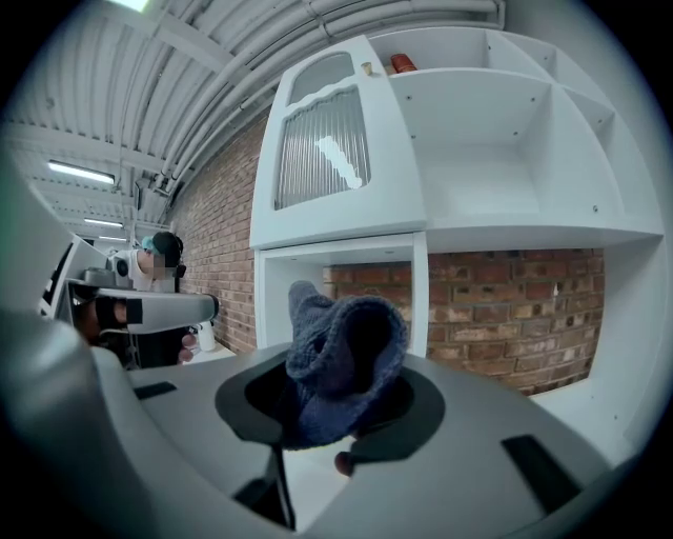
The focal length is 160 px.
Is the separation between point [235, 235] and the camera under 150 centimeters? True or false?
Answer:
true
Not the pixel distance, the real one: how far is point [235, 235] from point [456, 317], in cm? Digits only.
Answer:
113.5
Which is at a greater distance from the camera, point [327, 247] or point [444, 285]?
Answer:
point [444, 285]
Using depth, how far is point [398, 232] from point [327, 247], in cm? Digits only.
Answer:
10.0
How far into the scene is point [388, 264], counting from the camera, in cm? Digits only.
Answer:
48.2
